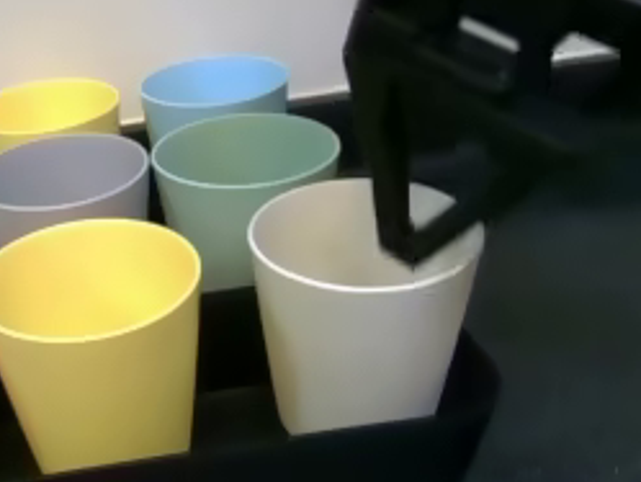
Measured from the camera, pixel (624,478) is 31.6 centimetres away.
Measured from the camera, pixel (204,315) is 32.9 centimetres away.
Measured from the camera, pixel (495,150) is 23.1 centimetres away.
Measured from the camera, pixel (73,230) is 28.5 centimetres away.
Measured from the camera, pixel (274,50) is 51.1 centimetres away.
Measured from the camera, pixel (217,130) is 37.9 centimetres away.
